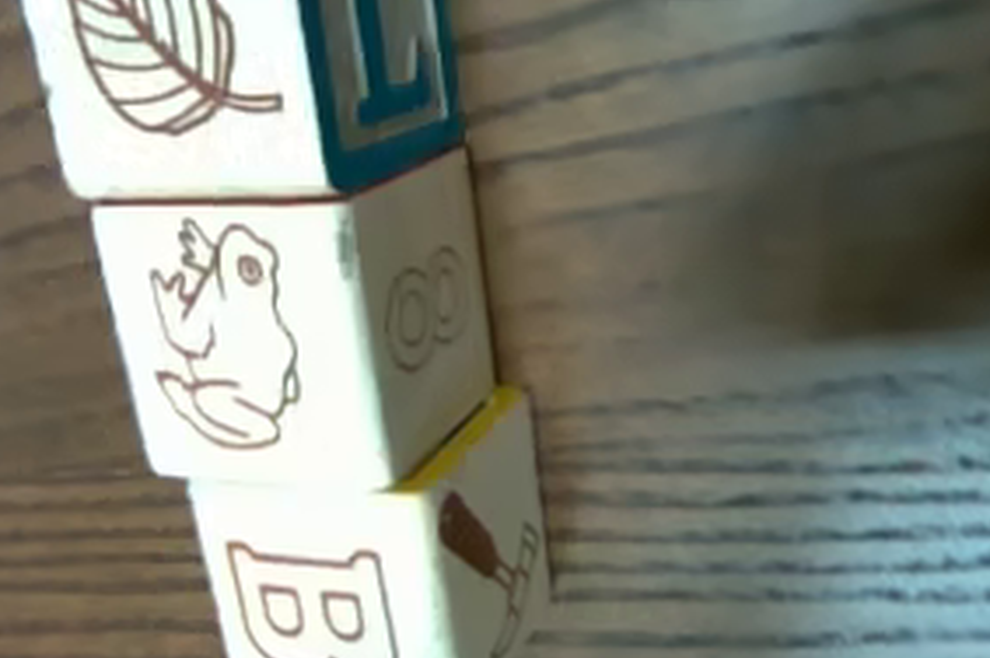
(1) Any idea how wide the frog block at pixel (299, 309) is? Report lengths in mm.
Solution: 39 millimeters
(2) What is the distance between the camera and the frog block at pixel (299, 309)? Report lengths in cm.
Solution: 11.1 centimeters
